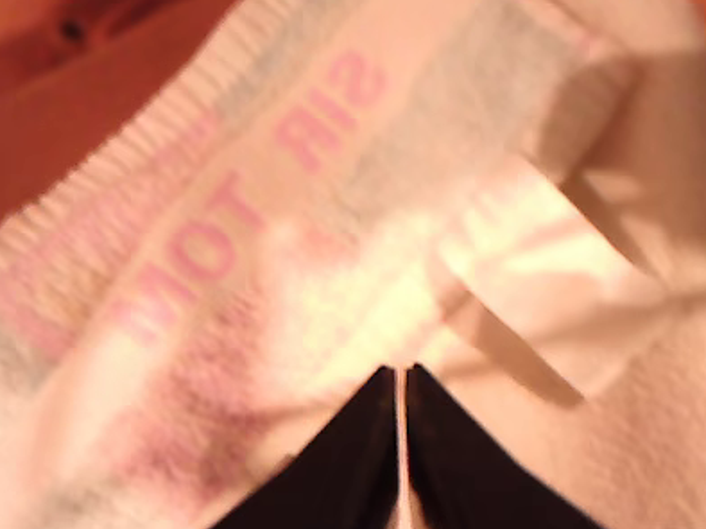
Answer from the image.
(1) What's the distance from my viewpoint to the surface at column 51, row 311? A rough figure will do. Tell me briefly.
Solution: 20cm or so.
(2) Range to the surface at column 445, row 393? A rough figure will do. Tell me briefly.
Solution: Roughly 12cm from the viewpoint.
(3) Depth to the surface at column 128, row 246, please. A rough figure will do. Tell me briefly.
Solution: Roughly 21cm from the viewpoint.
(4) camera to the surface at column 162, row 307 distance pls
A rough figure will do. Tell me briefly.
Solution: About 20cm from the camera.
